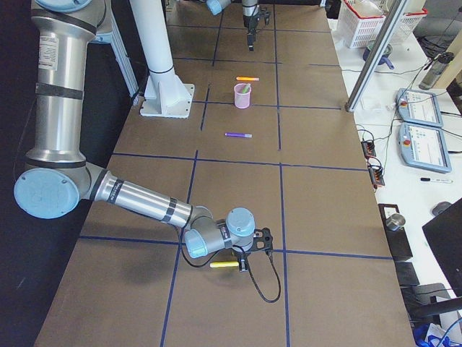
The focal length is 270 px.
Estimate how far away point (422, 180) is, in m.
1.311
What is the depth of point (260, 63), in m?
1.695
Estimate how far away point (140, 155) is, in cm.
126.8
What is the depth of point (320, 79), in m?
1.612
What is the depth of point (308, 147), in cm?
130.2
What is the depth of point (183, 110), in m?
1.423
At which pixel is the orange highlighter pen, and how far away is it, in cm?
(239, 78), 160.3 cm
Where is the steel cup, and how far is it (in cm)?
(394, 221), 108.2 cm
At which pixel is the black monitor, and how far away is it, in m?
(442, 233), 0.915 m
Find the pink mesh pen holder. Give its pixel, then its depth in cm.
(242, 101), 143.9 cm
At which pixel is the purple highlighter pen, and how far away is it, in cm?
(245, 135), 133.8 cm
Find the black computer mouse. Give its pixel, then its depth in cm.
(439, 207), 119.6 cm
